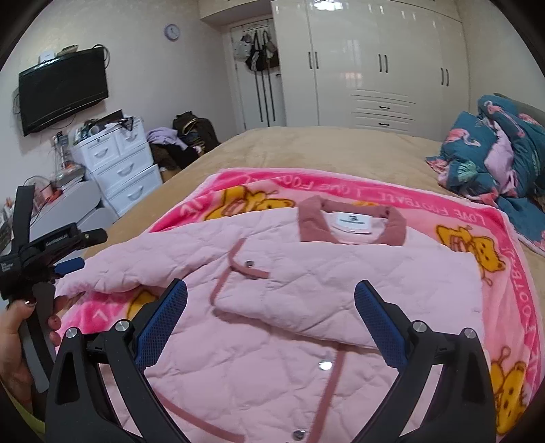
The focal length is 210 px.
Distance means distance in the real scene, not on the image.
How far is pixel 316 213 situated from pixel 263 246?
0.134 m

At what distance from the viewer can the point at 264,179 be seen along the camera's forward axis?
2.220ft

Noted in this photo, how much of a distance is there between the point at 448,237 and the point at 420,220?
8.9cm

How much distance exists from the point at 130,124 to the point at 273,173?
47.62 inches

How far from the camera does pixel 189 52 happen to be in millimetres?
1782

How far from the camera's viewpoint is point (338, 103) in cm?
203.4

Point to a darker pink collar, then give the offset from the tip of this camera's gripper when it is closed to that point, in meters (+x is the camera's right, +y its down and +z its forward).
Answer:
(313, 223), offset (0.082, -0.039, 0.278)

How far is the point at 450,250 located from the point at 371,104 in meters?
2.277

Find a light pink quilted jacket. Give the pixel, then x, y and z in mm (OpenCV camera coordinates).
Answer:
[273,307], at (2, 106, 252)

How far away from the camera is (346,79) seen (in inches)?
71.89

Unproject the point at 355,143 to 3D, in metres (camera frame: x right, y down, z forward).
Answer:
(0.477, -0.456, 1.049)

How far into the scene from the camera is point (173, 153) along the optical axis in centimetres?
148.5

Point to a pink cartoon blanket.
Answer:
[477,232]

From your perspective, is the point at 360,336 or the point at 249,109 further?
the point at 249,109

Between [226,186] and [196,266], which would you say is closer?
[196,266]

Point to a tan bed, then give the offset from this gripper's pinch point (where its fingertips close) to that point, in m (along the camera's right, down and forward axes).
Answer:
(307, 143), offset (0.195, -0.476, 0.944)

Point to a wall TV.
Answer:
[61, 89]

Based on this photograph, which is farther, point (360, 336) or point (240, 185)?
point (240, 185)

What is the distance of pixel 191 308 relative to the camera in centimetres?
28.6

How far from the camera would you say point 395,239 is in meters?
0.351

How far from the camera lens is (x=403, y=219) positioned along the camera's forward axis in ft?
1.276

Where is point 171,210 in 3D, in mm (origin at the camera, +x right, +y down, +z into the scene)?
(-277, -38, 535)

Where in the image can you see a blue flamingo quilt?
(494, 160)
